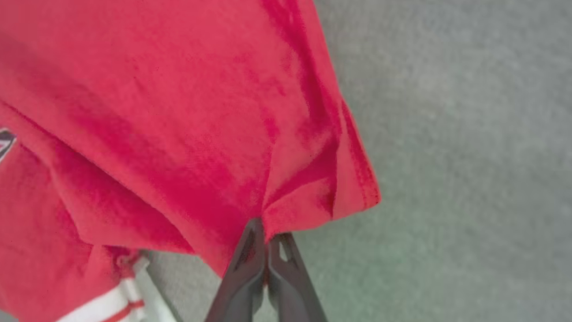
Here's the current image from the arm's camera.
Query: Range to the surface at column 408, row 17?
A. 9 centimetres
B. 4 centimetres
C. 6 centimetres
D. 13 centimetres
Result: D
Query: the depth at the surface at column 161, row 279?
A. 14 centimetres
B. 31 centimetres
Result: A
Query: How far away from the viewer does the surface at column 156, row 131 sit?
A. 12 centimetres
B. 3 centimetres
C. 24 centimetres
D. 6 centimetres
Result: A
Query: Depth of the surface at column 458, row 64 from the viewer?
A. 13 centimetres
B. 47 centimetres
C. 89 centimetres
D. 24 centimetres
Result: A
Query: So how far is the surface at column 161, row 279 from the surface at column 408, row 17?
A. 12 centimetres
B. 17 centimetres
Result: B
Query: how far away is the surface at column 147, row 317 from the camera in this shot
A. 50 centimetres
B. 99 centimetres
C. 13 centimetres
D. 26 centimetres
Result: C
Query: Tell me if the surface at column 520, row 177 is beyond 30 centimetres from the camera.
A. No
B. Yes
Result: A
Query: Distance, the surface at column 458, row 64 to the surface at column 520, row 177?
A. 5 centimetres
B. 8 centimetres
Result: A
